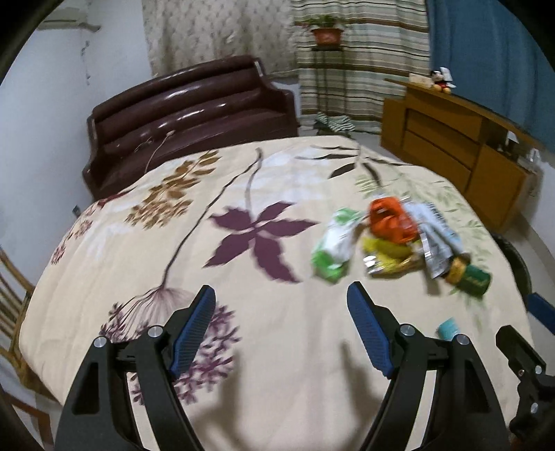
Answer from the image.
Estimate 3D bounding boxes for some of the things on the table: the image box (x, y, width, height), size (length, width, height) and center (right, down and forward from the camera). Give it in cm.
green white snack package: [311, 208, 54, 75], [7.9, 3.2, 2.4], [6.0, 1.7, 20.0] cm
yellow snack package: [362, 237, 60, 38], [6.5, 3.2, 1.8], [10.7, 3.4, 17.8] cm

